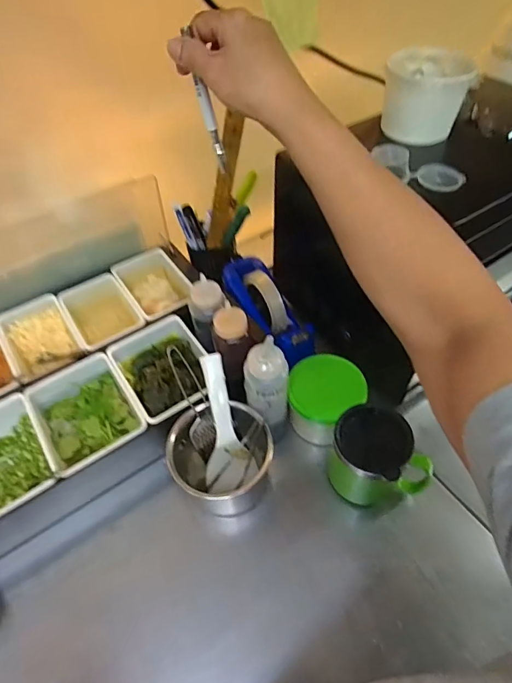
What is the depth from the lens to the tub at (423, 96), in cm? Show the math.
Edges: (427, 47), (427, 146)
True size across the view ≈ 13.1 cm
Size in the image = 146 - 47 = 99 px
Focal length ≈ 430 px
Distance from the camera = focal length · true size / size in the image = 430 · 13.1 / 99 = 56.9 cm
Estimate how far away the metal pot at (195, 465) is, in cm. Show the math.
Edges: (231, 400), (230, 517)
True size across the view ≈ 13.8 cm
Size in the image = √((231 - 230)² + (517 - 400)²) = 117 px
Distance from the camera = focal length · true size / size in the image = 430 · 13.8 / 117 = 50.7 cm
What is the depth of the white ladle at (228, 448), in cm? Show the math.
Edges: (219, 353), (226, 493)
True size across the view ≈ 16.9 cm
Size in the image = √((226 - 219)² + (493 - 353)²) = 140 px
Distance from the camera = focal length · true size / size in the image = 430 · 16.9 / 140 = 51.9 cm
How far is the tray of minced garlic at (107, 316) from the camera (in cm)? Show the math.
Edges: (72, 324), (130, 295)
True size across the view ≈ 9.7 cm
Size in the image = √((130 - 72)² + (324 - 295)²) = 65 px
Distance from the camera = focal length · true size / size in the image = 430 · 9.7 / 65 = 64.2 cm
